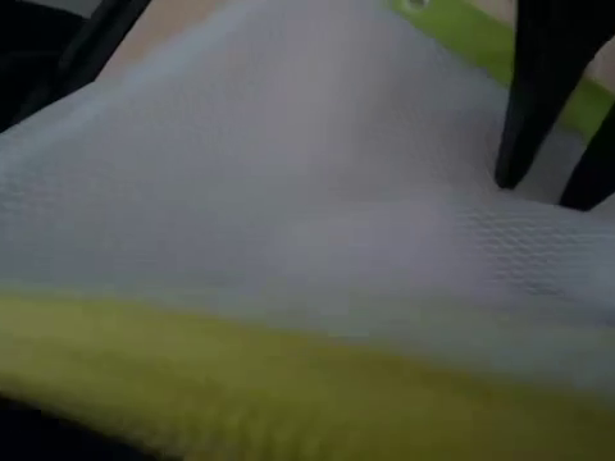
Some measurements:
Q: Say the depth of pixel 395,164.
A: roughly 0.172 metres
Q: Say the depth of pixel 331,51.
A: roughly 0.194 metres
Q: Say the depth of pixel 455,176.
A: roughly 0.169 metres
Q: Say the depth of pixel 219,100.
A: roughly 0.186 metres
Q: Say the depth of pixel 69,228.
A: roughly 0.155 metres
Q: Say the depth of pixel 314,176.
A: roughly 0.170 metres
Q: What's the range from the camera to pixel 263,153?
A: roughly 0.176 metres
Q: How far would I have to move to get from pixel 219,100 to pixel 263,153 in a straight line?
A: roughly 0.034 metres
